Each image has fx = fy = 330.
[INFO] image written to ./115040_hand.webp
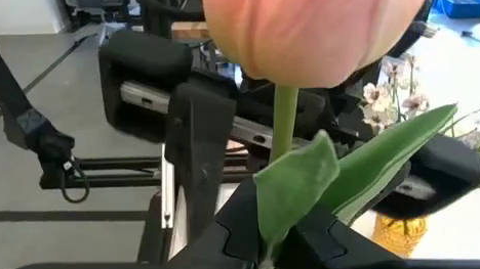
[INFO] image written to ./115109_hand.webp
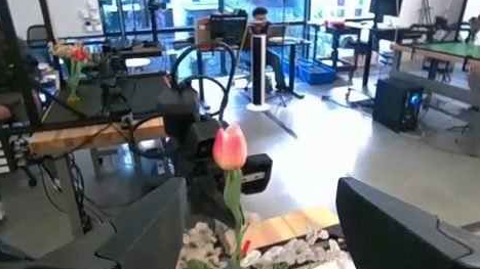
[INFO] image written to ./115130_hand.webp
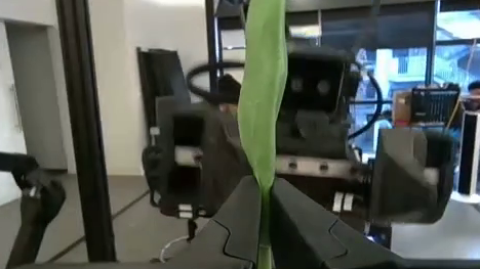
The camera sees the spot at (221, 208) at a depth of 8 cm.
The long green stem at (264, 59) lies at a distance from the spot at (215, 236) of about 6 cm.
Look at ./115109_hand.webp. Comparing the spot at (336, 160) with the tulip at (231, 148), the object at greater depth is the spot at (336, 160).
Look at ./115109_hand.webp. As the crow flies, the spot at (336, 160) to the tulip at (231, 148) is 291 cm.
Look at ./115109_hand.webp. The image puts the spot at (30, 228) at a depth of 220 cm.
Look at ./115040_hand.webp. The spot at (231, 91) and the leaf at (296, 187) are 9 cm apart.
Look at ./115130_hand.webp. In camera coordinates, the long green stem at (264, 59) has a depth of 11 cm.
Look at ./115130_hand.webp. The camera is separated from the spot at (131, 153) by 464 cm.
